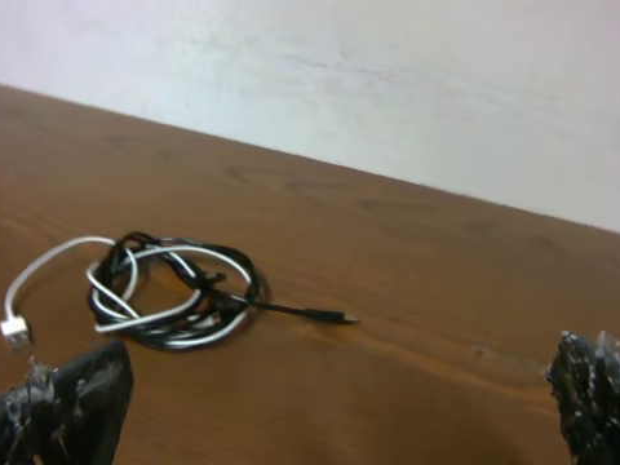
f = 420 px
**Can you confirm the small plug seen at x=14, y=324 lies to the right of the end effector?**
No.

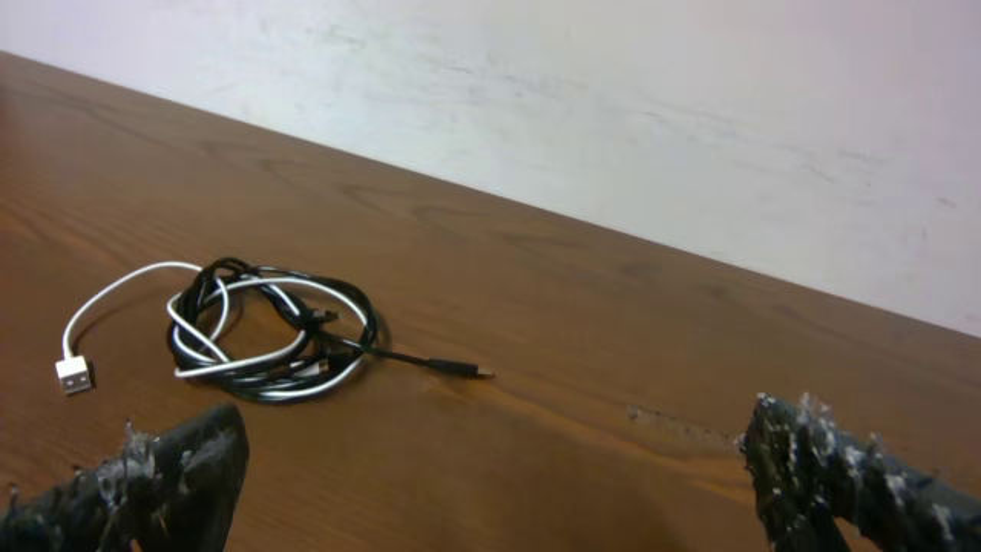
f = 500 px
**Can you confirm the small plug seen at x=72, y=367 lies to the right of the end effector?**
No.

